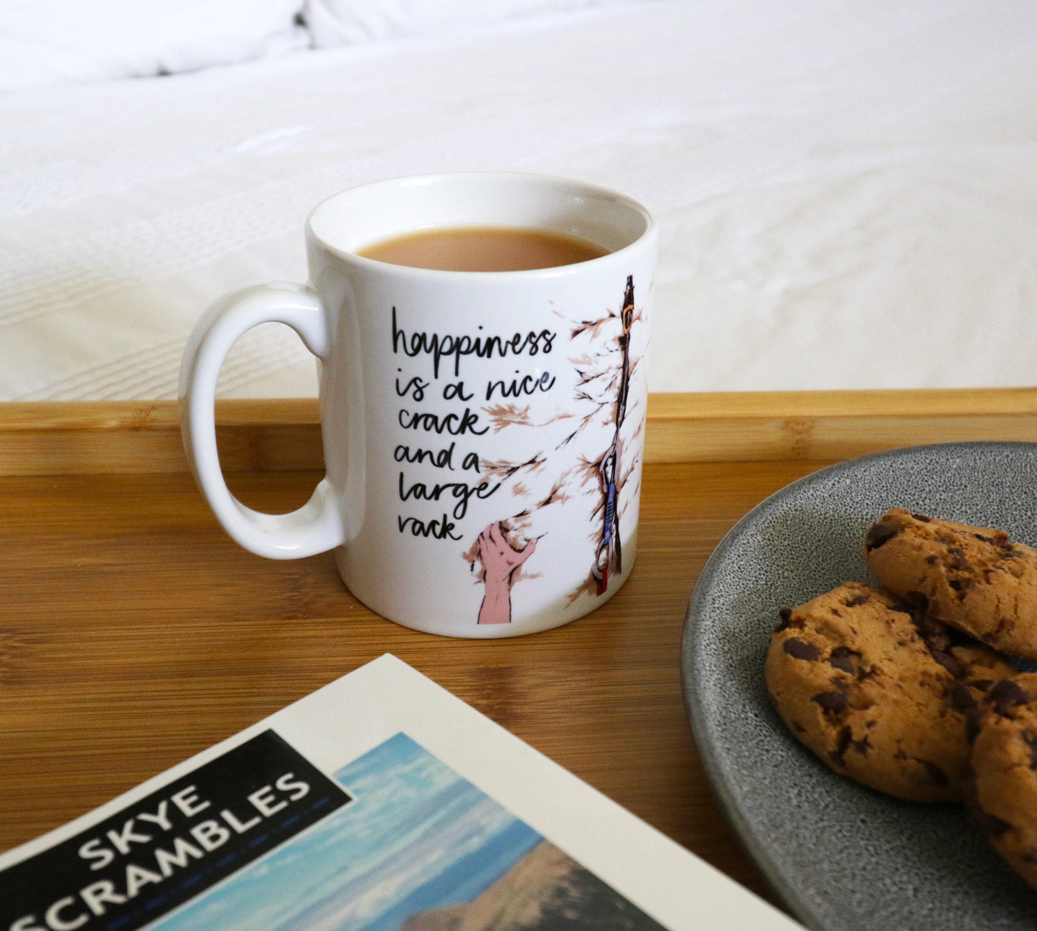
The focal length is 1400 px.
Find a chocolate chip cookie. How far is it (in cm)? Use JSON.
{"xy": [878, 689], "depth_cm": 29.4}
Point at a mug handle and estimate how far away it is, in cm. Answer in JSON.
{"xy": [202, 420], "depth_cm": 32.7}
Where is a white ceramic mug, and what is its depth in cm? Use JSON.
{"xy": [458, 405], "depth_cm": 32.3}
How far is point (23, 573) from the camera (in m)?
0.381
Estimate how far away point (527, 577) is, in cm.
34.6
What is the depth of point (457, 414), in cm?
32.4
